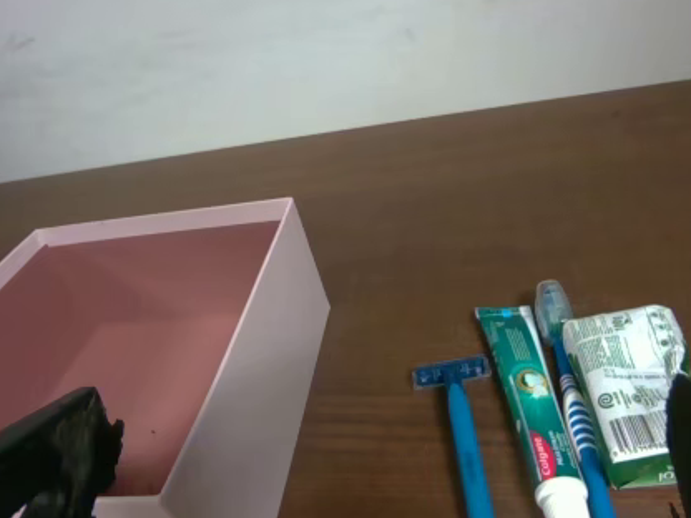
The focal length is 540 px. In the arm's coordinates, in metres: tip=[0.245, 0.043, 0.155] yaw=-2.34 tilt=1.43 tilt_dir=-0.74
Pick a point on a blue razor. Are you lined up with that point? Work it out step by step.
Blue razor: pixel (457, 405)
Where the gripper would land if lowered straight down: below the image
Error right in the image ≈ 0.014 m
Error up in the image ≈ 0.116 m
Image right, in the arm's axes = (cos(yaw), sin(yaw)) = (cos(-2.34), sin(-2.34)) = (-0.696, -0.718)
Image up, in the arm's axes = (-sin(yaw), cos(yaw)) = (0.718, -0.696)
Move = error right × image right + error up × image up = 0.014 × (-0.696, -0.718) + 0.116 × (0.718, -0.696) = (0.074, -0.091) m
New position = tip + move = (0.245, 0.043) + (0.074, -0.091) = (0.319, -0.048) m
Length of the move = √(0.074² + (-0.091)²) = 0.117 m
Lined up (within 0.02 m)? 0.117 ≥ 0.02, so no
